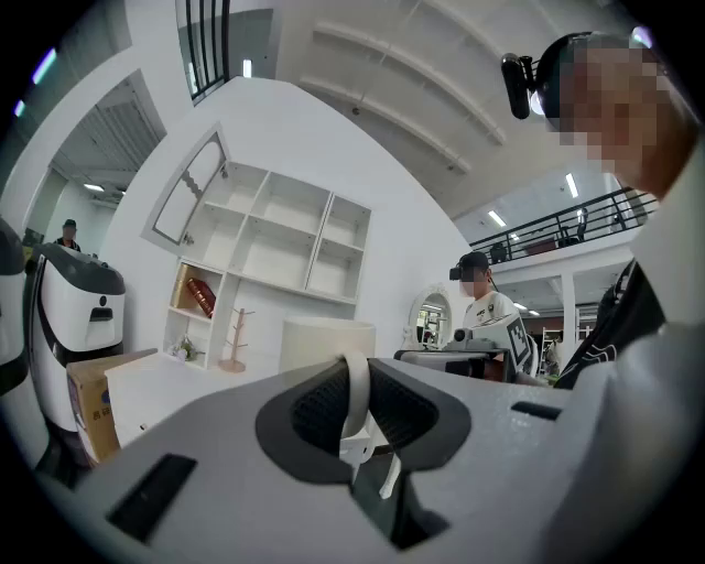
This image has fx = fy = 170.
farther target (pixel <442, 177>, pixel <264, 270>): pixel <442, 177>
lens-to-pixel <403, 194> distance: 59.3 in
the open shelf at pixel <275, 238> depth from viewpoint: 40.0 in
